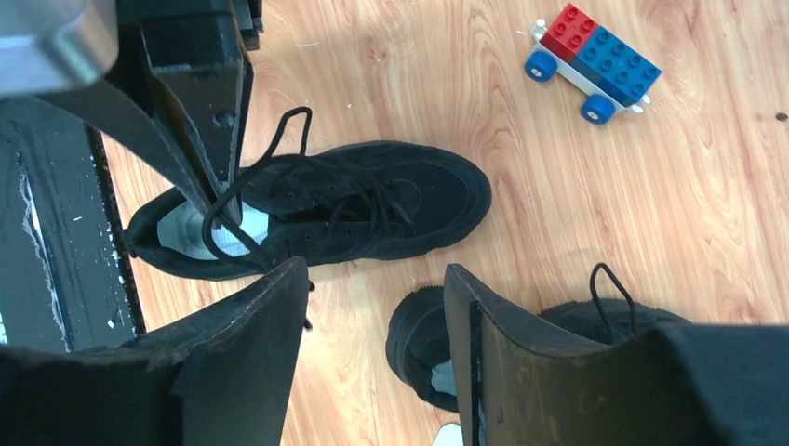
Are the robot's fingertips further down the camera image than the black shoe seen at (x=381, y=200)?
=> yes
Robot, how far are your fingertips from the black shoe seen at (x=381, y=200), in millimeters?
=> 149 millimeters
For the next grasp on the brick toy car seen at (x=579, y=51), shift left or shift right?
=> right
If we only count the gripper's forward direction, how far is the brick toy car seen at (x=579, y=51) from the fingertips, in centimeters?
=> 23.4 centimeters
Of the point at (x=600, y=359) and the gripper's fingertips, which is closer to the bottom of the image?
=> the point at (x=600, y=359)
